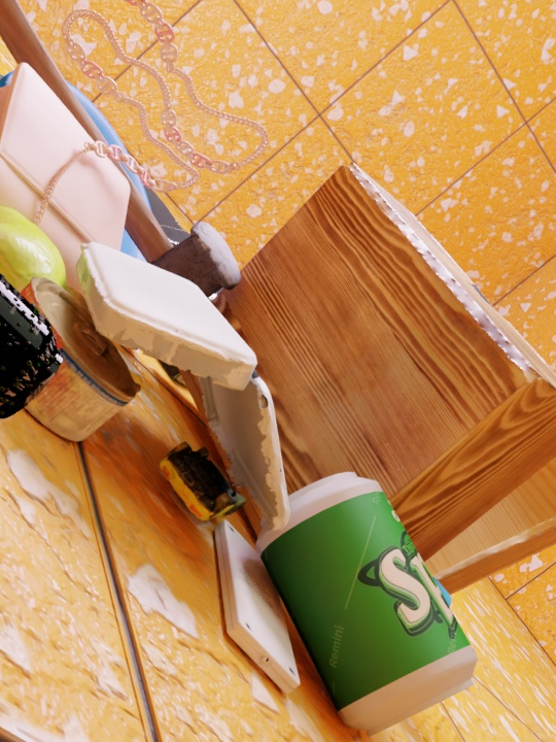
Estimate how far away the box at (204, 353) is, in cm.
59.0
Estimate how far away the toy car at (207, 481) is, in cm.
61.1
